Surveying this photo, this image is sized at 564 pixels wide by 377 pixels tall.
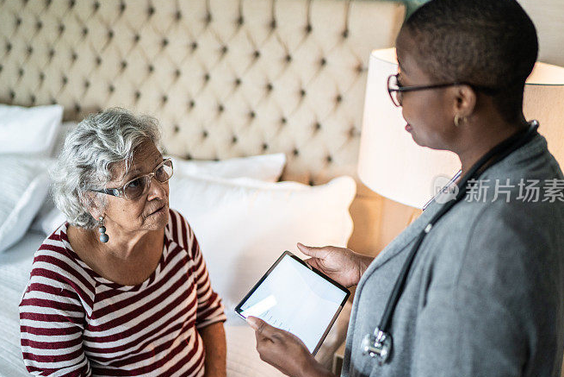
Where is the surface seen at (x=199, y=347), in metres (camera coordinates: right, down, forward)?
(-0.22, 0.43, 1.46)

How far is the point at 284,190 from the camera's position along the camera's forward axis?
1.97 meters

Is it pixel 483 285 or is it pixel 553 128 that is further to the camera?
pixel 553 128

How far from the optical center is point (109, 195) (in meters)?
1.27

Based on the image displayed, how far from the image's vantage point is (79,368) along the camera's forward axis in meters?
1.20

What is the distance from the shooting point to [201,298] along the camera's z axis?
152 centimetres

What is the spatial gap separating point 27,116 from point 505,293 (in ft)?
7.71

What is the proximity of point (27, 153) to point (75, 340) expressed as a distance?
1519 mm

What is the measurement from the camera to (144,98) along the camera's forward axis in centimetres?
242

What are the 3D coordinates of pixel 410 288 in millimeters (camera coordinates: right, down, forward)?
(191, 148, 805)

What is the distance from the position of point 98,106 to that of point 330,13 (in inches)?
48.0

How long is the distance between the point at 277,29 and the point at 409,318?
5.03 ft

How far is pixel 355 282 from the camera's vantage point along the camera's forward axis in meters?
1.26

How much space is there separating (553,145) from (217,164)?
4.20 feet

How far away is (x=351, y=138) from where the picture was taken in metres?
2.11

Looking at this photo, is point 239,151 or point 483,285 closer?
point 483,285

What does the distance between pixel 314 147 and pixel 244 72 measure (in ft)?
1.38

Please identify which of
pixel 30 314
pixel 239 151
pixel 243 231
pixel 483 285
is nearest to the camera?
pixel 483 285

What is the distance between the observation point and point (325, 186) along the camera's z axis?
78.4 inches

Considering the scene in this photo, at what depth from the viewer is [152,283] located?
4.46 feet

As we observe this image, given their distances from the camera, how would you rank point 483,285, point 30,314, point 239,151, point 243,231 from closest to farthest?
point 483,285, point 30,314, point 243,231, point 239,151

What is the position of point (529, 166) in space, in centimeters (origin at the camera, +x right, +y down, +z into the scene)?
(36, -3, 79)

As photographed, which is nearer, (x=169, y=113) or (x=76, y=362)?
(x=76, y=362)
